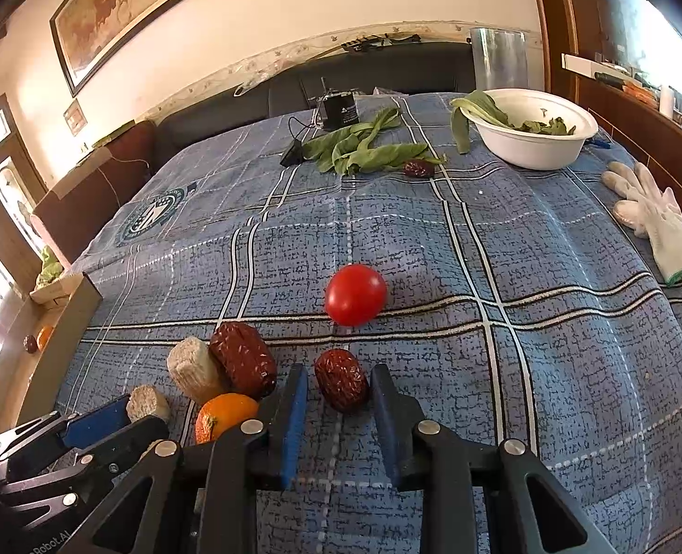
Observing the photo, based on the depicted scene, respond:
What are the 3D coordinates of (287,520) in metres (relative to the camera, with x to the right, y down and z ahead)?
(-0.022, 0.099, 0.085)

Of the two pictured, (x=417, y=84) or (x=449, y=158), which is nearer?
(x=449, y=158)

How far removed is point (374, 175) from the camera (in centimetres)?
25.4

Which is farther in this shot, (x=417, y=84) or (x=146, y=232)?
(x=417, y=84)

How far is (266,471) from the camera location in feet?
0.197

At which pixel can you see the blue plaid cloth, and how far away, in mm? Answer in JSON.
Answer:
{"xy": [481, 256], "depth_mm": 160}

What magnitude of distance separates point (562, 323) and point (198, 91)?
188.2 cm

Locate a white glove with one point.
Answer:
(658, 219)

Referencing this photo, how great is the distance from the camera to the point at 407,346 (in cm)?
13.3

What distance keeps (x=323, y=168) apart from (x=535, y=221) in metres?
0.216

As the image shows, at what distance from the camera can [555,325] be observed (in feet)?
0.383

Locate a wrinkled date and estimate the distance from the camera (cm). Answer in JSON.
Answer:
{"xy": [341, 380], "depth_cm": 11.4}

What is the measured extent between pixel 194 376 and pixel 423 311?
0.119 metres

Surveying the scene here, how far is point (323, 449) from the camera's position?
0.107m

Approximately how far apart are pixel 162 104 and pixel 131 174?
0.521 metres

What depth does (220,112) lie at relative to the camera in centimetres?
117.2

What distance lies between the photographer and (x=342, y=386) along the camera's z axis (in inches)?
4.46

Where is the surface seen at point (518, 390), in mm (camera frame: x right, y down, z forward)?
(79, 48, 102)

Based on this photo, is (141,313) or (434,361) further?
(141,313)

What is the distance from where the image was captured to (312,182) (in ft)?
0.915
